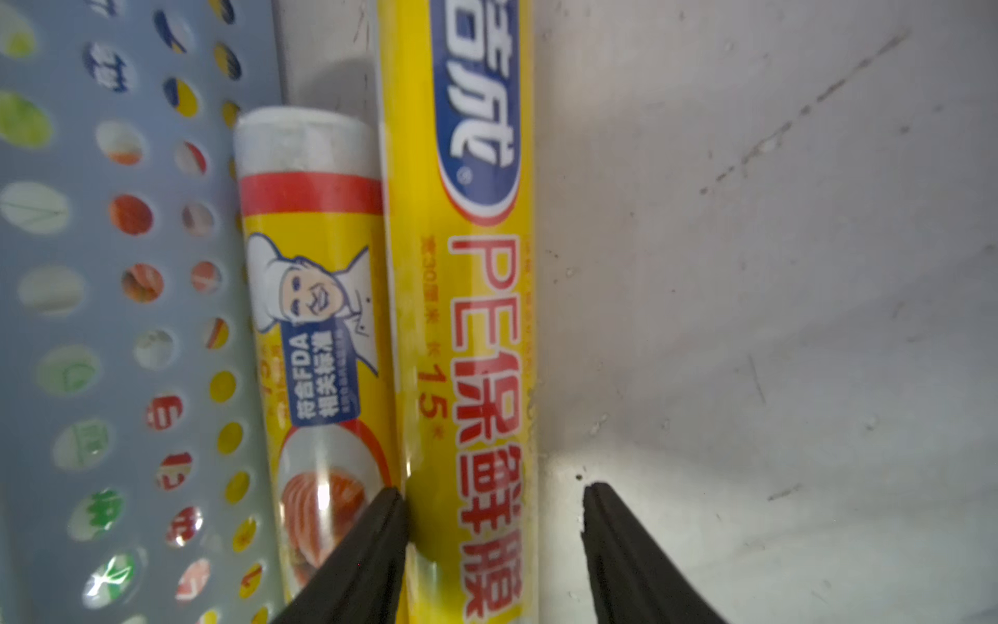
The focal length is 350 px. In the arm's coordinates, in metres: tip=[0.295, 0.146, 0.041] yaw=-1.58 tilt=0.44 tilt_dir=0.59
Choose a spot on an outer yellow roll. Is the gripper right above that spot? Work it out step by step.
Outer yellow roll: at (470, 271)
Going straight down, the gripper lands at: (495, 505)
Gap right in the image ~ -0.003 m
Gap up in the image ~ 0.060 m
Image right, in the arm's axes = (cos(yaw), sin(yaw)) = (cos(-1.58), sin(-1.58)) = (-0.009, -1.000)
Image up, in the arm's axes = (-sin(yaw), cos(yaw)) = (1.000, -0.009)
Move = gap right * image right + gap up * image up = -0.003 * (-0.009, -1.000) + 0.060 * (1.000, -0.009) = (0.060, 0.002) m
Target = tip + move = (0.295, 0.146) + (0.060, 0.002) = (0.355, 0.148) m
Length of the move = sqrt(0.060**2 + 0.002**2) = 0.060 m
Lined up (within 0.02 m)? 0.060 >= 0.02, so no
